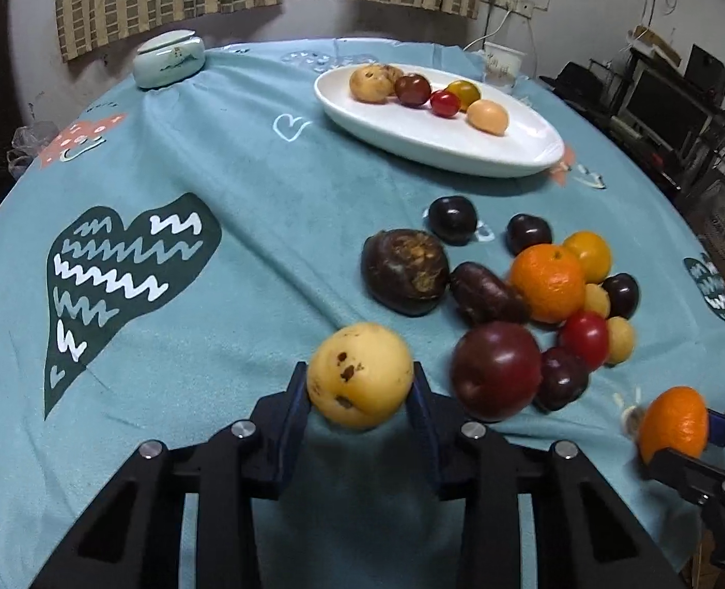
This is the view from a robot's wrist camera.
<question>Relative to the camera, is pixel (358, 353) nearer than pixel (321, 67)? Answer yes or no.</question>
<answer>Yes</answer>
<question>What depth would a depth sensor at the camera report for pixel (431, 161)? Report lengths in millimeters.</question>
<answer>208 mm</answer>
<question>What's the spatial distance between pixel (235, 50) and pixel (422, 216)? Report lengths in millimeters.</question>
<answer>555 mm</answer>
<question>Would you say pixel (235, 50) is behind pixel (158, 445), depth-wise, from the camera's view? Answer yes or no.</question>
<answer>Yes</answer>
<question>Please report the distance between the lens and pixel (422, 216). Report lengths in millimeters.</question>
<answer>198 mm</answer>
<question>Let me know the depth of pixel (278, 200). Report lengths in millimeters.</question>
<answer>193 mm</answer>
